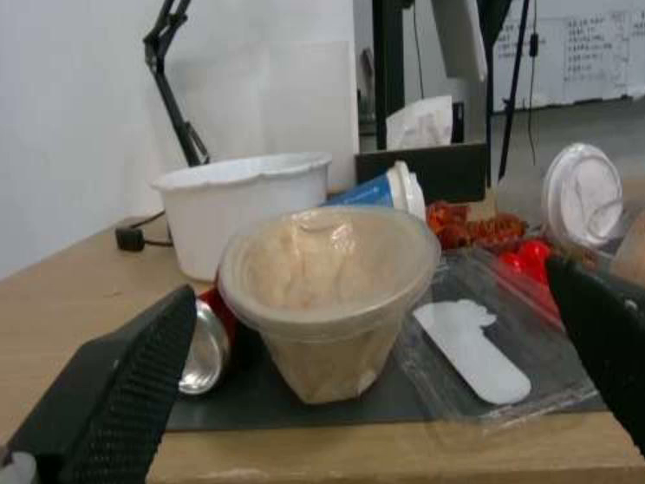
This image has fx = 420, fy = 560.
- Depth-wise, which is further back, the point at x=364, y=30 or the point at x=168, y=265?
- the point at x=364, y=30
- Is the point at x=16, y=277 in front of the point at x=625, y=349, as seen from the camera?
- no
- In this picture, how far from the camera is the point at x=467, y=93 (mm)? Write numbers in words.
- two thousand six hundred eight millimetres
- How far back from the lens is the point at x=77, y=303 (mm)? Write numbers in words.
- four hundred seventy millimetres
- What's the depth to the point at x=615, y=382 (mm)? Write numbers in words.
- eighty-eight millimetres
- So how far is the point at x=625, y=349 from the point at x=16, y=277 (mm)? Write numbers in words.
- six hundred ninety millimetres
